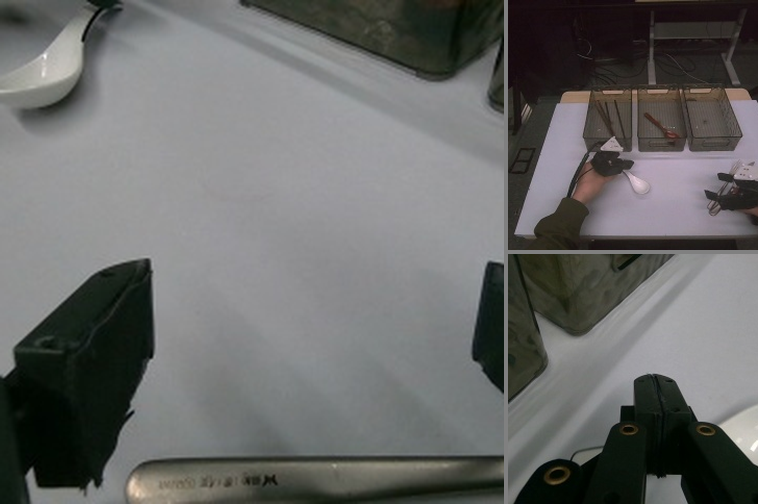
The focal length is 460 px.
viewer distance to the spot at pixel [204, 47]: 251 millimetres
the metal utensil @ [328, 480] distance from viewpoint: 107 millimetres
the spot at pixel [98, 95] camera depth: 236 millimetres
